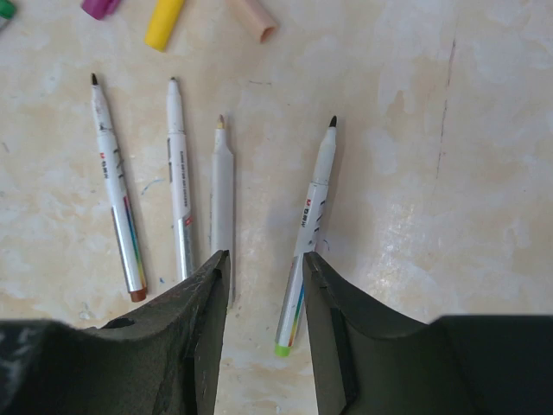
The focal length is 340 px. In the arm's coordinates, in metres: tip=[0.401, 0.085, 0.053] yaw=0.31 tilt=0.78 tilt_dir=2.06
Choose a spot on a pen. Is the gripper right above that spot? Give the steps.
Pen: pixel (312, 215)
Where the gripper would land: (282, 238)
Gap right in the image ≈ 0.017 m
Gap up in the image ≈ 0.013 m
Image right, in the arm's axes = (cos(yaw), sin(yaw)) = (cos(0.31), sin(0.31)) = (0.952, 0.305)
Image up, in the arm's axes = (-sin(yaw), cos(yaw)) = (-0.305, 0.952)
Move = gap right * image right + gap up * image up = 0.017 * (0.952, 0.305) + 0.013 * (-0.305, 0.952) = (0.012, 0.018) m
Target = tip + move = (0.401, 0.085) + (0.012, 0.018) = (0.413, 0.103) m
Distance to move = sqrt(0.012^2 + 0.018^2) = 0.022 m
Lined up (within 0.02 m)? 0.022 >= 0.02, so no
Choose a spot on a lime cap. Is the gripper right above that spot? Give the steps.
Lime cap: pixel (281, 350)
Where the gripper would land: (282, 238)
Gap right in the image ≈ 0.000 m
Gap up in the image ≈ -0.067 m
Image right, in the arm's axes = (cos(yaw), sin(yaw)) = (cos(0.31), sin(0.31)) = (0.952, 0.305)
Image up, in the arm's axes = (-sin(yaw), cos(yaw)) = (-0.305, 0.952)
Move = gap right * image right + gap up * image up = 0.000 * (0.952, 0.305) + (-0.067) * (-0.305, 0.952) = (0.020, -0.064) m
Target = tip + move = (0.401, 0.085) + (0.020, -0.064) = (0.421, 0.021) m
Distance to move = sqrt(0.020^2 + (-0.064)^2) = 0.067 m
Lined up (within 0.02 m)? 0.067 >= 0.02, so no
